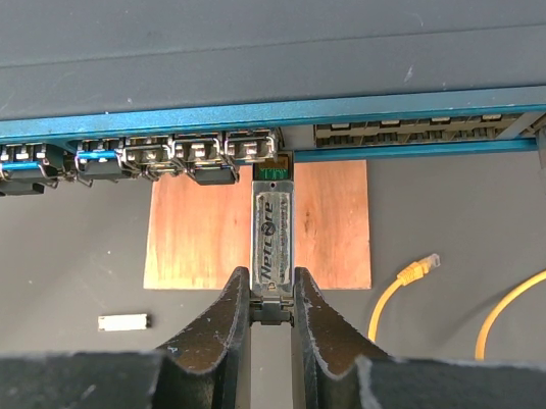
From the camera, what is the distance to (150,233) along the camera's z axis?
16.21 inches

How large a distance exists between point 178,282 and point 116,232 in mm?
95

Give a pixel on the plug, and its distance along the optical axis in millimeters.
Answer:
(273, 234), 123 millimeters

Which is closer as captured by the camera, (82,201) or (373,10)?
(373,10)

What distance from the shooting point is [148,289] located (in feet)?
1.33

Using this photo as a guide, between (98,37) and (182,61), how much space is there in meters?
0.03

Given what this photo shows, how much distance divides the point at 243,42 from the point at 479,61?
60mm

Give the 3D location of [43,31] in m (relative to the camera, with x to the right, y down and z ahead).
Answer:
(-0.064, -0.049, 0.115)

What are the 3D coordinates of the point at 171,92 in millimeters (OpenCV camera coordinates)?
(-26, -29, 106)

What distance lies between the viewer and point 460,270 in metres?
0.36

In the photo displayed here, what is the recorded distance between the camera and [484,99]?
9.6 cm

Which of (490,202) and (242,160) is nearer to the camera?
(242,160)

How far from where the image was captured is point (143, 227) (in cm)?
42.6

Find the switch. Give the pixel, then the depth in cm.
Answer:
[266,45], 10.6 cm

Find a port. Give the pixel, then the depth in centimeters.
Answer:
[328, 135], 12.1 centimeters

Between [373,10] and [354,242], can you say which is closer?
[373,10]

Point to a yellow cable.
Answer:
(510, 300)

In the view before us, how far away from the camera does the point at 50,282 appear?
427 millimetres

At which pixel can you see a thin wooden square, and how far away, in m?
(195, 229), 0.404 m

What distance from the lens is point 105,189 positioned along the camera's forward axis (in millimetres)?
447

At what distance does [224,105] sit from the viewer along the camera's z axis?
0.10 m
